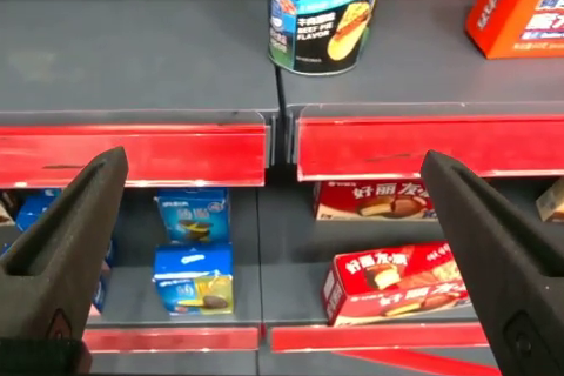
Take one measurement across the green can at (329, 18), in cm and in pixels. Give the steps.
Physical span ≈ 6.2 cm
Edge pixels: (269, 18), (370, 18)
Span in the image = 370 - 269 = 101 px
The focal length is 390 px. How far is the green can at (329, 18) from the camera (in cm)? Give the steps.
Depth = focal length * physical span / span in the image = 390 * 6.2 / 101 = 23.9 cm
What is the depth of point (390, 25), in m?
0.291
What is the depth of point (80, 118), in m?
0.239
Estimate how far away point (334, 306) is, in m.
0.535
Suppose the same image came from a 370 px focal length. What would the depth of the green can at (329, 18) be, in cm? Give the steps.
Depth = focal length * physical span / span in the image = 370 * 6.2 / 101 = 22.7 cm
